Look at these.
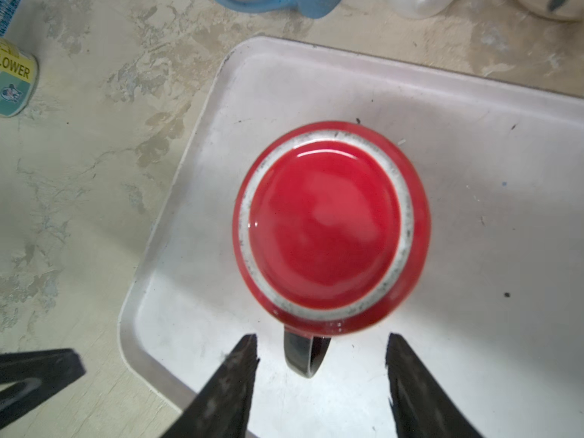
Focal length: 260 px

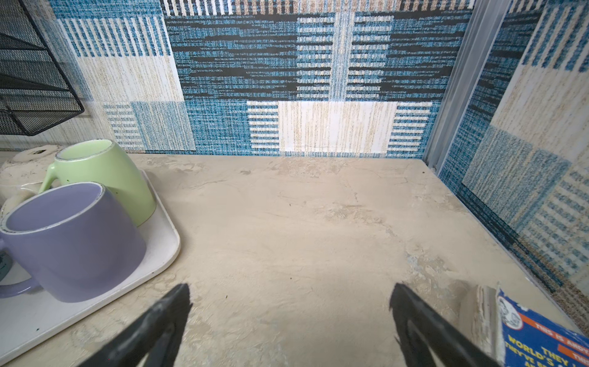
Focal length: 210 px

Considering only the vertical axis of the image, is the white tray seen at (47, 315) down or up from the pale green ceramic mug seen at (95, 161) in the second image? down
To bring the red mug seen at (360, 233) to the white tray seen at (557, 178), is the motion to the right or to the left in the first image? right
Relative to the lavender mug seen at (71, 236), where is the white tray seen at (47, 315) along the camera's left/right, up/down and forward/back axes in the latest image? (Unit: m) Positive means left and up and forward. (+0.044, -0.077, +0.020)
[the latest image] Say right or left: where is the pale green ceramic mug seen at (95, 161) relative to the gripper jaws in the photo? left
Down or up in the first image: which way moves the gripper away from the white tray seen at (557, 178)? down
